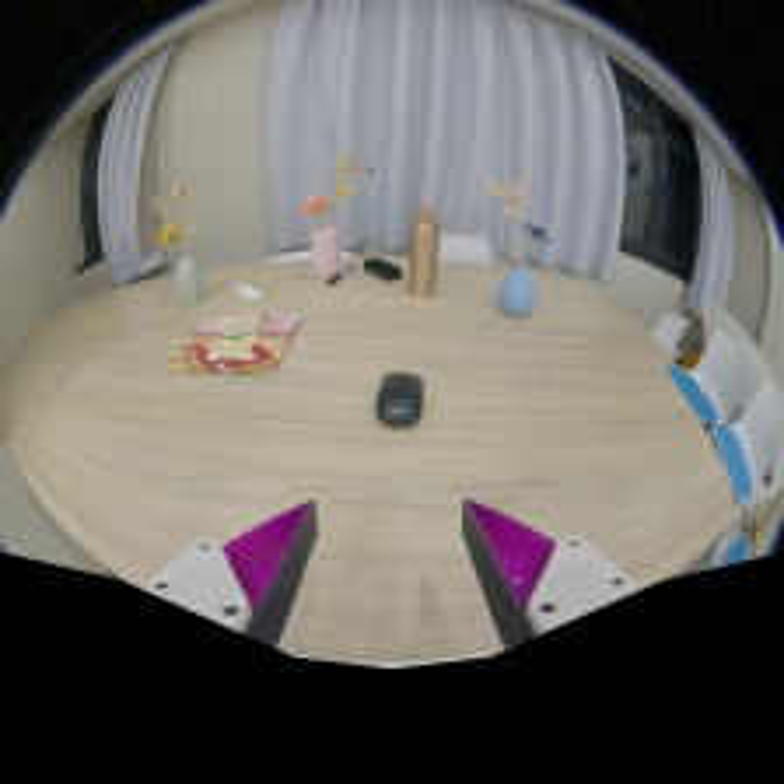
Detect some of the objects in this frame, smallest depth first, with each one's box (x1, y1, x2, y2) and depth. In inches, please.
black computer mouse: [378, 371, 424, 427], 15.2 in
colorful mouse pad: [168, 312, 301, 374], 20.6 in
artificial flower: [158, 220, 178, 248], 20.9 in
brown bottle: [410, 206, 441, 298], 23.4 in
blue vase: [497, 262, 536, 315], 23.8 in
artificial flower: [301, 196, 329, 217], 23.9 in
light green vase: [175, 256, 203, 304], 24.5 in
pink vase: [312, 224, 340, 280], 27.3 in
white chair: [438, 234, 494, 266], 48.7 in

